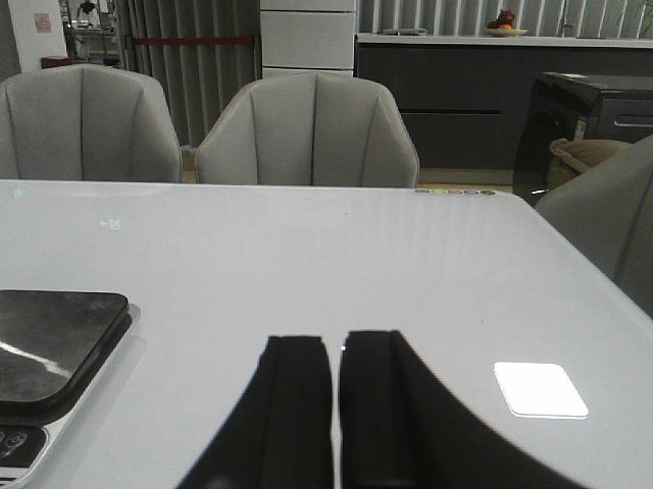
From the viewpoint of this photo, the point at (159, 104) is 111.8 centimeters away.
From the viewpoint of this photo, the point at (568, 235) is 76.4 centimeters away.
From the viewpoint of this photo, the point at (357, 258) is 62.1 centimeters away.
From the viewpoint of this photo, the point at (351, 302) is 52.5 centimeters away.
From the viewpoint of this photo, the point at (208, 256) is 61.9 centimeters away.
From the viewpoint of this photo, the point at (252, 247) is 64.7 centimeters away.
